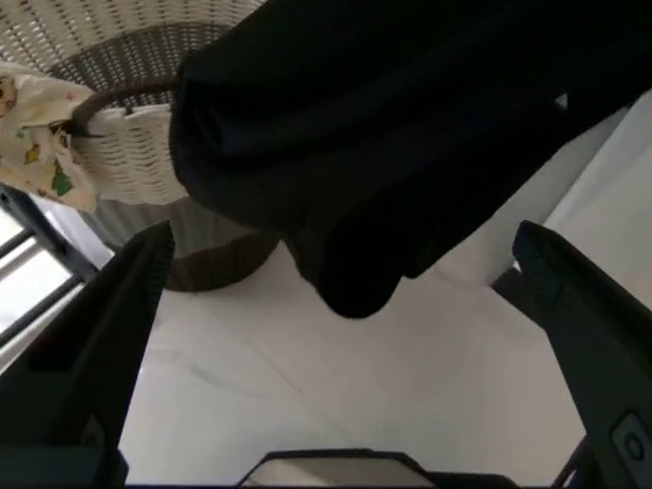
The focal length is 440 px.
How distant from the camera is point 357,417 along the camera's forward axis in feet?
2.47

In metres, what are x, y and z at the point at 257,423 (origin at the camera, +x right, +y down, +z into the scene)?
(-0.114, 0.293, 0.724)

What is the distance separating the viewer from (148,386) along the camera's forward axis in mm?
725

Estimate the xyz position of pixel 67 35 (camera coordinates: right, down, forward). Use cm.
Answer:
(-37.6, -30.3, 62.5)

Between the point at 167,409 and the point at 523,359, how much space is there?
0.65 metres

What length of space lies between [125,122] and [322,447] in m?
0.57

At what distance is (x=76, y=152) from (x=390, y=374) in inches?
24.07

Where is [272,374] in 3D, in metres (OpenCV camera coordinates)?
(-0.095, 0.225, 0.769)

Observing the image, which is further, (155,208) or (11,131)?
(155,208)

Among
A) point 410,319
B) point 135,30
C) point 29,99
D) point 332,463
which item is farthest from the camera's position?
point 410,319

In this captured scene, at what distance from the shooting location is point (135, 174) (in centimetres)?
48.0

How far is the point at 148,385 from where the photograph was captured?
0.73 meters

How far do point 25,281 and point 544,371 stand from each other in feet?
3.19

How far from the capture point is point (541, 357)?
863 mm

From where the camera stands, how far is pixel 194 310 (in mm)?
808

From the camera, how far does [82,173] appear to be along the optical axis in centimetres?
43.7

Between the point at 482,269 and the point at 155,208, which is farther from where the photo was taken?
the point at 482,269

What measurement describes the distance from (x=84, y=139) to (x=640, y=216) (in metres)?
0.77

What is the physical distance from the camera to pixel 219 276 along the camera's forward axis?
789 mm

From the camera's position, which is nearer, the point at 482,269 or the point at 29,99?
the point at 29,99

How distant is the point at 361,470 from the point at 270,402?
296mm

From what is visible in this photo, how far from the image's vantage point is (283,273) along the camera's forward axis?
873mm

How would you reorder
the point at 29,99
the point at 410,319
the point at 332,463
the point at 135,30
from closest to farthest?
the point at 29,99, the point at 332,463, the point at 135,30, the point at 410,319
